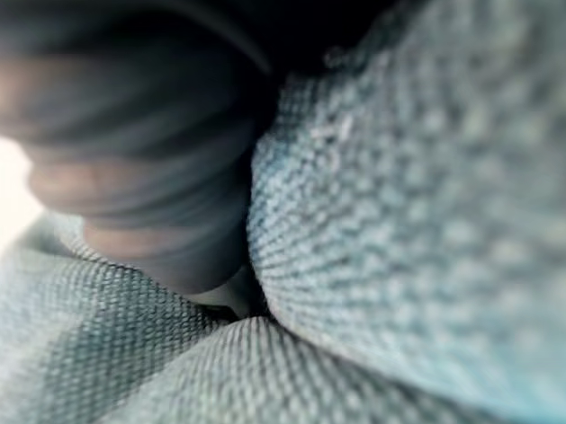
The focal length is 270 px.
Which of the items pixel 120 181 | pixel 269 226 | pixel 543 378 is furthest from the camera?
pixel 269 226

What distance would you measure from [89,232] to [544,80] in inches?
3.92

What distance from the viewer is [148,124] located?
4.4 centimetres

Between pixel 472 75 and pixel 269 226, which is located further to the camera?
pixel 269 226

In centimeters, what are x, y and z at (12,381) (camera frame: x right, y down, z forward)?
(-9.5, 5.9, 8.9)

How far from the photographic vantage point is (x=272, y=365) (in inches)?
2.68

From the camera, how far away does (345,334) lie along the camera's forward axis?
0.056 metres

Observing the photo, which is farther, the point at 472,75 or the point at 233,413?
the point at 233,413

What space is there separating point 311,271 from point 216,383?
0.045 metres

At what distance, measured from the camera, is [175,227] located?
0.264ft

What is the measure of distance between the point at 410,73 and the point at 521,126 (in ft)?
0.054

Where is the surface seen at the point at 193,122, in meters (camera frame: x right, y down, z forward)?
(-0.015, -0.015, 0.047)

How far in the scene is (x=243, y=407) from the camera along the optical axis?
6.5 centimetres

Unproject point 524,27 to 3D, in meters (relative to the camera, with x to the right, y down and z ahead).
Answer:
(0.023, -0.018, 0.027)

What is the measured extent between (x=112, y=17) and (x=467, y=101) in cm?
4.6

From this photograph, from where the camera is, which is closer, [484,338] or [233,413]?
[484,338]

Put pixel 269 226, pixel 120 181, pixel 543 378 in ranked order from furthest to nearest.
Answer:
1. pixel 269 226
2. pixel 120 181
3. pixel 543 378

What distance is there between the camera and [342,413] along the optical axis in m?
0.053

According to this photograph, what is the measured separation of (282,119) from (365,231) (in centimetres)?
2.7

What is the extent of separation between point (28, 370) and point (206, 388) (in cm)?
6.8

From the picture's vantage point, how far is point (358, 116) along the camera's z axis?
3.9cm

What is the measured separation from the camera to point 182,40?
39 mm

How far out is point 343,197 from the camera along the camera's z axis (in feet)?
0.141
